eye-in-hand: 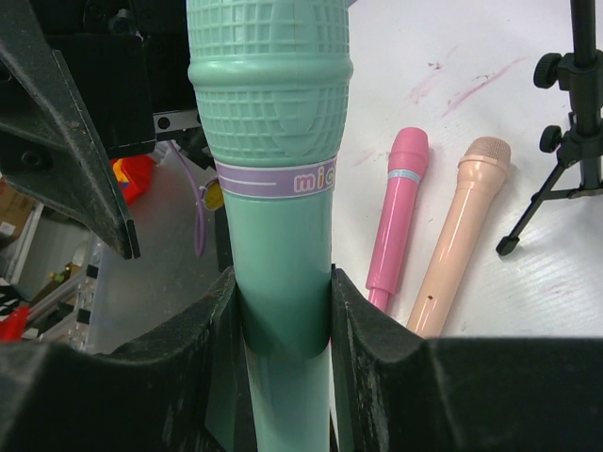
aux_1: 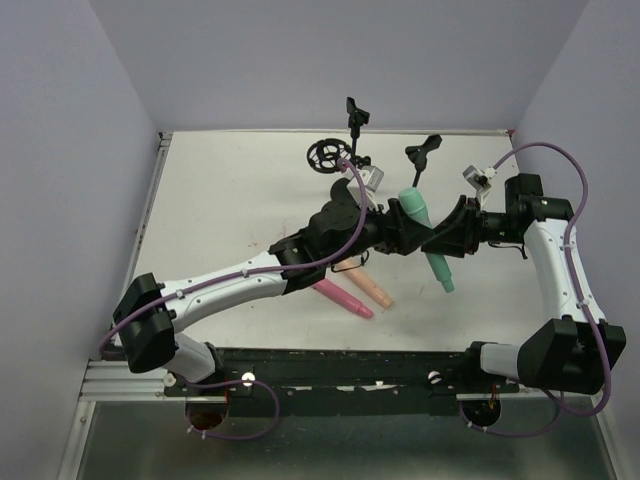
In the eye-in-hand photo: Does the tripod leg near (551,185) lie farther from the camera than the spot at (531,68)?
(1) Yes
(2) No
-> (2) No
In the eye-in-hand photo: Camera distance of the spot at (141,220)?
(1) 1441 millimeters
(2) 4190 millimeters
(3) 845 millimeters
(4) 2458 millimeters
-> (3) 845 millimeters
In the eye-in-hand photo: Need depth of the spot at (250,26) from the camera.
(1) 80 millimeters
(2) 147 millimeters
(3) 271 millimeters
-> (1) 80 millimeters
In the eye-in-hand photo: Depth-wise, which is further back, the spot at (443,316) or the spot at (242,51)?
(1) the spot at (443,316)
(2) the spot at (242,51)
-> (1) the spot at (443,316)
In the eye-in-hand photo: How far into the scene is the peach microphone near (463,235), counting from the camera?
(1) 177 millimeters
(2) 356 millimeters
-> (2) 356 millimeters
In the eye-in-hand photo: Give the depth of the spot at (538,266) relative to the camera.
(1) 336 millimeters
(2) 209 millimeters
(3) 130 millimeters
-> (1) 336 millimeters
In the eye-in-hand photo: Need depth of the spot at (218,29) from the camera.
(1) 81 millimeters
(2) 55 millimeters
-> (1) 81 millimeters
